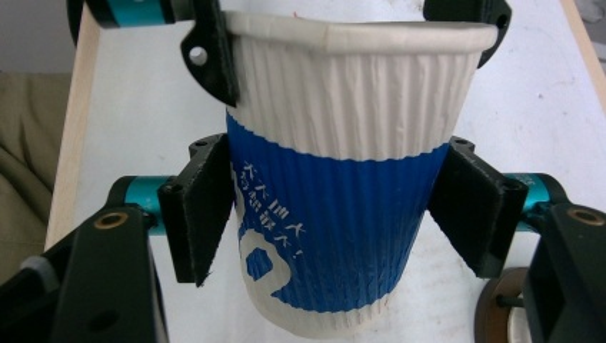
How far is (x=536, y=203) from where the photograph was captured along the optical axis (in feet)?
0.232

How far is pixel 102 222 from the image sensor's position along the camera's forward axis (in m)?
0.063

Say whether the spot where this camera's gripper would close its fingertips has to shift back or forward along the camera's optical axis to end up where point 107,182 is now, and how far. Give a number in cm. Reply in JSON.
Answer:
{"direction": "forward", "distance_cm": 7.4}

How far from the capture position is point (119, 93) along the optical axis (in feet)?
0.670

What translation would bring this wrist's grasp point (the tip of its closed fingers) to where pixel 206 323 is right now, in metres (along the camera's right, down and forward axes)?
(-0.065, 0.081, 0.065)

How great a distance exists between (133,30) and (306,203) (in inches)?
8.59

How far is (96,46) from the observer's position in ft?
0.689

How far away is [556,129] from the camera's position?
31.9 centimetres

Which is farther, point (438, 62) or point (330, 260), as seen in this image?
point (330, 260)

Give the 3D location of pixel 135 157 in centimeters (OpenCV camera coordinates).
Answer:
(-10.6, -0.8, 19.5)

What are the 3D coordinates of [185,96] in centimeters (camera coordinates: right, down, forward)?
(-8.3, -5.2, 21.6)

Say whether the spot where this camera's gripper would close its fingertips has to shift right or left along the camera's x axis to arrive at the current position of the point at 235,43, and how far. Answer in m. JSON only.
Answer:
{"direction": "left", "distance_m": 0.023}

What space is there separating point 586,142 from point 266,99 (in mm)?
404

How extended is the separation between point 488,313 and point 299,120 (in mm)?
234

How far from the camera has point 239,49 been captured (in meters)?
0.063

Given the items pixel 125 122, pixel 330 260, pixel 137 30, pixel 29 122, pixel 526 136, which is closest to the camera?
pixel 330 260

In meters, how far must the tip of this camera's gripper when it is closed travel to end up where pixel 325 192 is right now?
0.039

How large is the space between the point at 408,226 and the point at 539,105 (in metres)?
0.331

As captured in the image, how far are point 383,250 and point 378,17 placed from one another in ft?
0.892

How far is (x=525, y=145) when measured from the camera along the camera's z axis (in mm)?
299

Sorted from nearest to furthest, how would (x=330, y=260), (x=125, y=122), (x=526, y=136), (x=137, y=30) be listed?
(x=330, y=260)
(x=125, y=122)
(x=137, y=30)
(x=526, y=136)

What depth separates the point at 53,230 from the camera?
17.3cm

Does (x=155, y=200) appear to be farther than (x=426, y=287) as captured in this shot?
No

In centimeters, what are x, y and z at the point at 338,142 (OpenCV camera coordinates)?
(0.7, -0.6, 6.6)

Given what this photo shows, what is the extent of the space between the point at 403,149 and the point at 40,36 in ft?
3.591

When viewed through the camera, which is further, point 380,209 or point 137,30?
point 137,30

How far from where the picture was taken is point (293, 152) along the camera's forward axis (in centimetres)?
6.9
